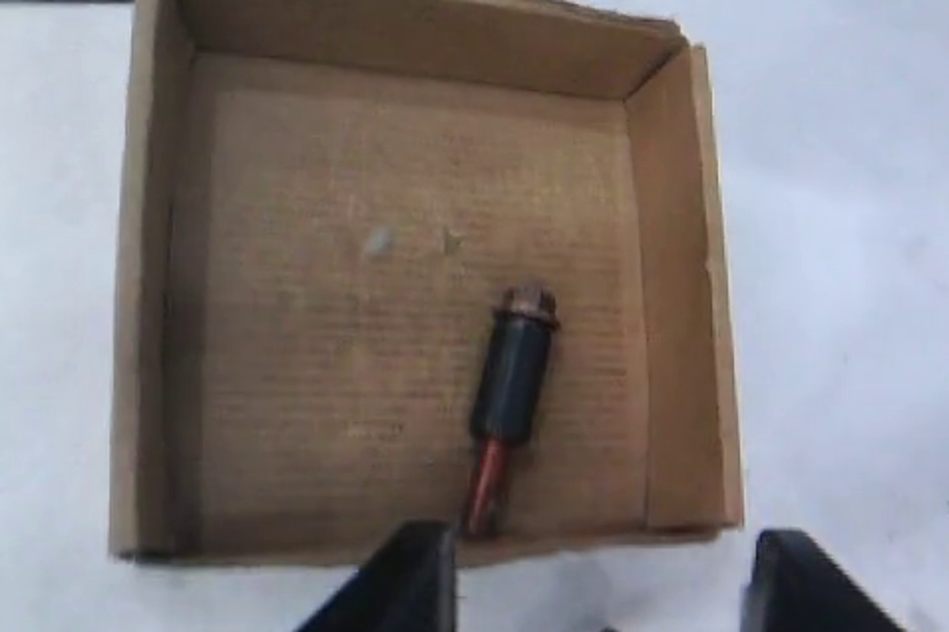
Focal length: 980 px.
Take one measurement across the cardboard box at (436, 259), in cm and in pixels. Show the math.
True span: about 15.6 cm
Opposite edges: (117, 252), (724, 267)
Apparent span = sqrt((724 - 117)^2 + (267 - 252)^2) = 607 px
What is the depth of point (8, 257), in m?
0.253
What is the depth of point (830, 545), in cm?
31.6
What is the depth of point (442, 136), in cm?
30.1
